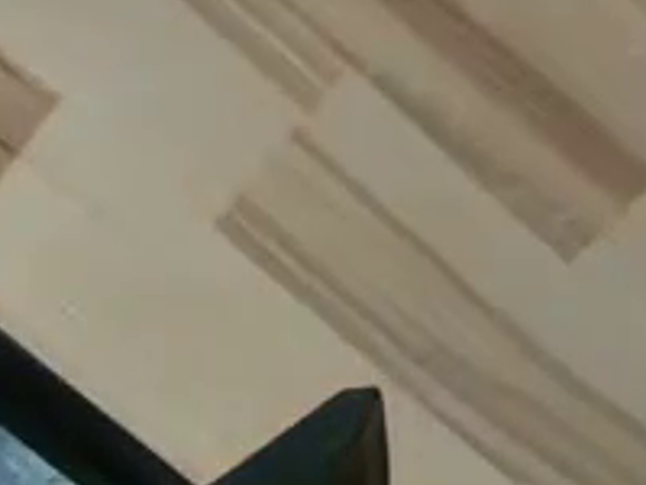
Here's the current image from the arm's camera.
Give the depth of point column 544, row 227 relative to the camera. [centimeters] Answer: Its depth is about 19.5 cm.
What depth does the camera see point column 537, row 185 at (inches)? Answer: The depth is 7.6 in.
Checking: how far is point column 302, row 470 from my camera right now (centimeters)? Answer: I'd say 8.6 cm.
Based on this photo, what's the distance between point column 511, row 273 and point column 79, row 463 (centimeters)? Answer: About 10.7 cm.
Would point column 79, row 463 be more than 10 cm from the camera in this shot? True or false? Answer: true
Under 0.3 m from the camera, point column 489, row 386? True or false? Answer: true
